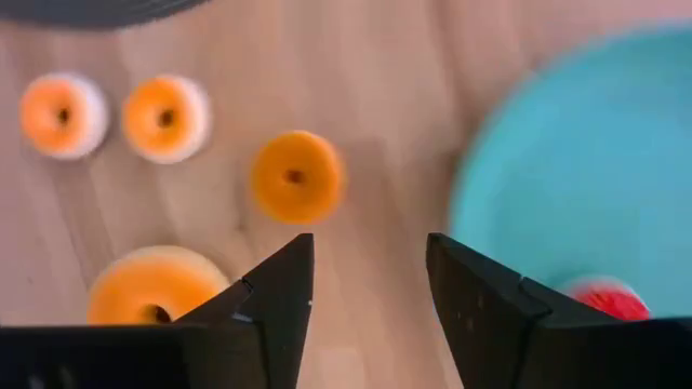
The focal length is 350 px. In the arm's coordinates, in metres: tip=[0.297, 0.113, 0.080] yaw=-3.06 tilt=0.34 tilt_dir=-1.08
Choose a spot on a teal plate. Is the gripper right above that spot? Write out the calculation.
Teal plate: at (570, 209)
Where the gripper would land: (385, 218)
Gap right in the image: about 0.095 m
Gap up in the image: about 0.006 m
Image right, in the arm's axes = (cos(yaw), sin(yaw)) = (cos(-3.06), sin(-3.06)) = (-0.997, -0.082)
Image up, in the arm's axes = (-sin(yaw), cos(yaw)) = (0.082, -0.997)
Move = gap right * image right + gap up * image up = 0.095 * (-0.997, -0.082) + 0.006 * (0.082, -0.997) = (-0.094, -0.014) m
Goal = tip + move = (0.297, 0.113) + (-0.094, -0.014) = (0.203, 0.099) m
Length of the move = sqrt((-0.094)^2 + (-0.014)^2) = 0.095 m
Lined up (within 0.02 m)? 0.095 >= 0.02, so no
